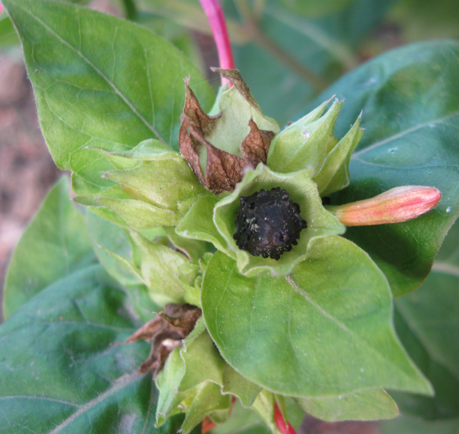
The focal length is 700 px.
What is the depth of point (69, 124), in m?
0.073
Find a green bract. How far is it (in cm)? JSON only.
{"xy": [232, 205], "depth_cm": 6.3}
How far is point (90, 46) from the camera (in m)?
0.073
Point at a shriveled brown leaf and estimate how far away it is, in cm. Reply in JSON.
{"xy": [215, 157], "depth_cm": 6.2}
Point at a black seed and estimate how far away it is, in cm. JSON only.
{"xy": [268, 223], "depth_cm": 6.2}
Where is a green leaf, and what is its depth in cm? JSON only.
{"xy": [309, 324], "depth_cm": 6.2}
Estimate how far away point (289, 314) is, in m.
0.063
